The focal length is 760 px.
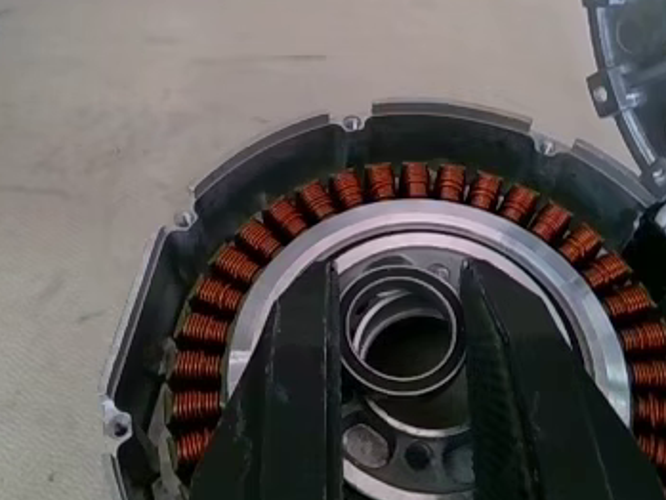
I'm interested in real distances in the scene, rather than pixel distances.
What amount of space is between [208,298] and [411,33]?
0.091 metres

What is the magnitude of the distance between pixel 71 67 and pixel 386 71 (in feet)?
0.231

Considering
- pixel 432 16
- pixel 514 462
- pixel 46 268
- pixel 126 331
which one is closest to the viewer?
pixel 514 462

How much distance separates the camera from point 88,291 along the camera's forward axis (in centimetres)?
13.7

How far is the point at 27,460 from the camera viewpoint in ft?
0.401

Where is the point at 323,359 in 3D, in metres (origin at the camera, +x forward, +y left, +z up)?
(0.078, 0.001, -0.011)

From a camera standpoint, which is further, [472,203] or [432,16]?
[432,16]

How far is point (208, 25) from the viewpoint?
0.172m

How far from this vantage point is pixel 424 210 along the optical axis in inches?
4.56

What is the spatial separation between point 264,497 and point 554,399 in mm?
29

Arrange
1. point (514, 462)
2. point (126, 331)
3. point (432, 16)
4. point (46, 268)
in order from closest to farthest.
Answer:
point (514, 462) < point (126, 331) < point (46, 268) < point (432, 16)

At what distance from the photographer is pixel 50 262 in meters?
0.140

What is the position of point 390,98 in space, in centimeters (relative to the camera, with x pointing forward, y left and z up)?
(16.1, -1.2, 3.3)

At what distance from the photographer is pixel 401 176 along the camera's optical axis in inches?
4.81

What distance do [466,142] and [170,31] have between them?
0.276ft

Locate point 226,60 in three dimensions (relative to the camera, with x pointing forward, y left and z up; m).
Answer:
(0.166, 0.024, 0.043)

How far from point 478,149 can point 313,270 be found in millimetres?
41

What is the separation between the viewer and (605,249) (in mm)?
121

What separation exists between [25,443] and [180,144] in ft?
0.210

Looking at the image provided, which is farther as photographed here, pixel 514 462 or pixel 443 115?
pixel 443 115

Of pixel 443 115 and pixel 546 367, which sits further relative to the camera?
pixel 443 115

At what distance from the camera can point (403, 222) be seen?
11.5 cm

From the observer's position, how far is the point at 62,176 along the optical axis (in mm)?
149
